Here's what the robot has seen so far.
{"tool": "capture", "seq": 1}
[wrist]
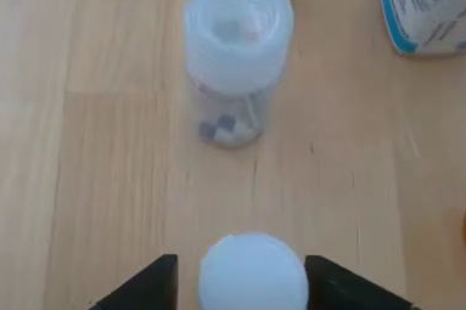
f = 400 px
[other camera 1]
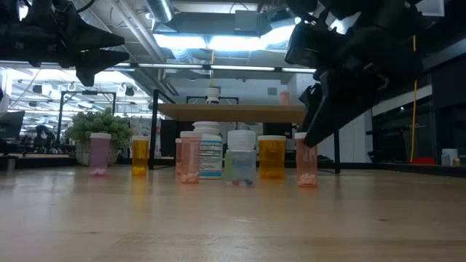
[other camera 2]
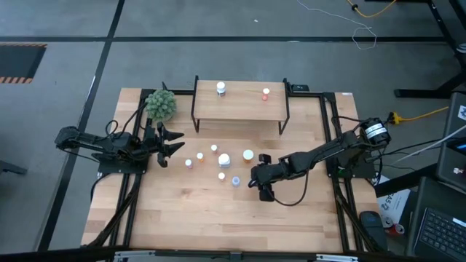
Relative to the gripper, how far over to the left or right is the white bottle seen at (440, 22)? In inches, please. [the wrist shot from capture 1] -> The TCP must translate sideways to align with the white bottle seen at (440, 22), by 3.2in right.
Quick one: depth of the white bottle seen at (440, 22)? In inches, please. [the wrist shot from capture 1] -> The estimated depth of the white bottle seen at (440, 22) from the camera is 6.0in.
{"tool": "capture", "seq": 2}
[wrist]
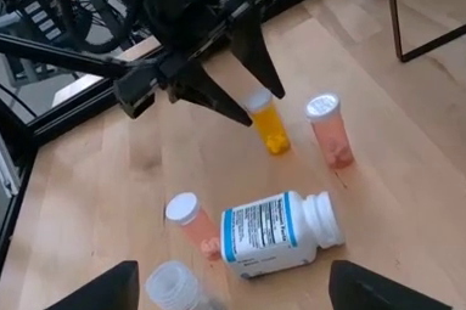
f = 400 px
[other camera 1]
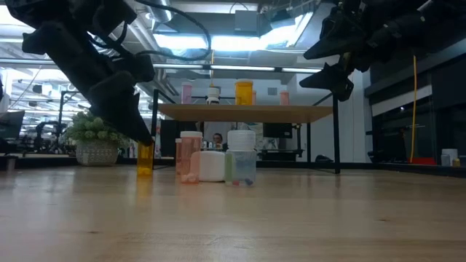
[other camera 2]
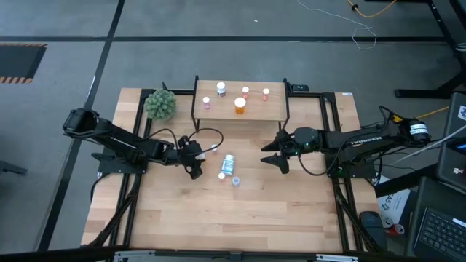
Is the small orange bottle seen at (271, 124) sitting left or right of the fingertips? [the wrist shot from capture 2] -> Relative to the gripper, the small orange bottle seen at (271, 124) is on the right.
